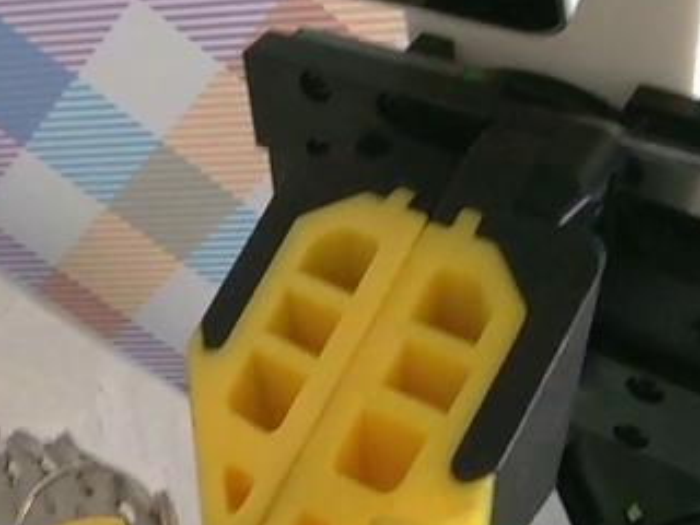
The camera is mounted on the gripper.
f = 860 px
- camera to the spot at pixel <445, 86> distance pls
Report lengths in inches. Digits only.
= 5.8
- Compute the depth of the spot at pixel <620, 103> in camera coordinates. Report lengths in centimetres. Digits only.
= 15.2
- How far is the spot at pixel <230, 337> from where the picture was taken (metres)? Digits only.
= 0.131
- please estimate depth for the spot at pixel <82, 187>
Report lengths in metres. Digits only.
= 0.741
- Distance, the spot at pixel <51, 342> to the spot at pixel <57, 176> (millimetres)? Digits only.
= 148
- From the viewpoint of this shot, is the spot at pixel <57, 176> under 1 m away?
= Yes
